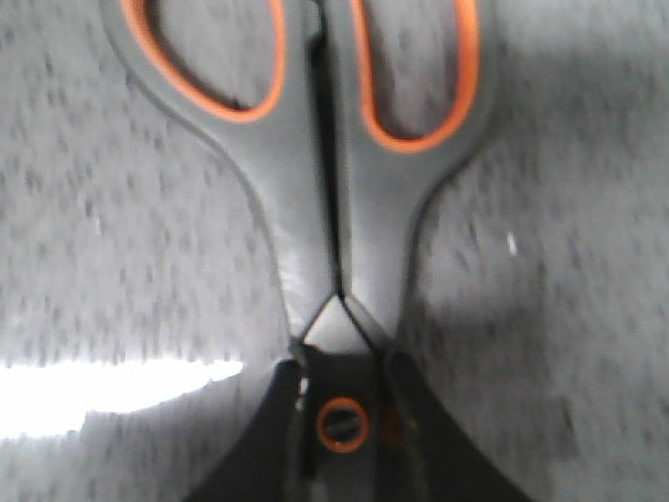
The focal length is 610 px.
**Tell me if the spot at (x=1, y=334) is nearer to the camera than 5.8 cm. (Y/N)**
N

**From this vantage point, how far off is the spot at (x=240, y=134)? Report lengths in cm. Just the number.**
11.8

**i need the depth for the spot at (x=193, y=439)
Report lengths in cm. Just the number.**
13.1

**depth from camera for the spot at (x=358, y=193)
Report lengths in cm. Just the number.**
11.6

